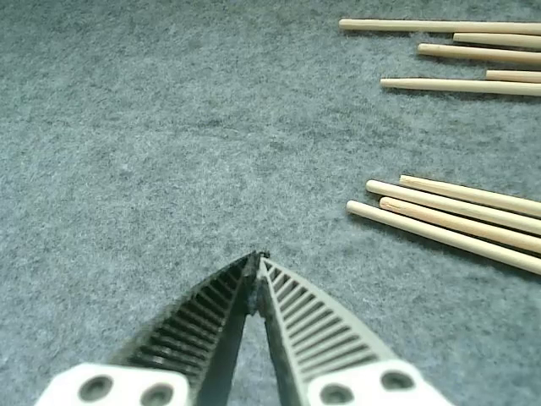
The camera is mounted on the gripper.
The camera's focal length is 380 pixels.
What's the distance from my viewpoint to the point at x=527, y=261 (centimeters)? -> 14.7 cm
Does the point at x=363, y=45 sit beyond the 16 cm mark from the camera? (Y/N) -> Y
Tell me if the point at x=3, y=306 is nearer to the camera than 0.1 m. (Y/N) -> N
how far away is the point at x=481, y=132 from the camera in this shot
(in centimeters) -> 17.9 cm
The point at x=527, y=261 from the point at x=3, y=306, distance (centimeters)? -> 24.8 cm
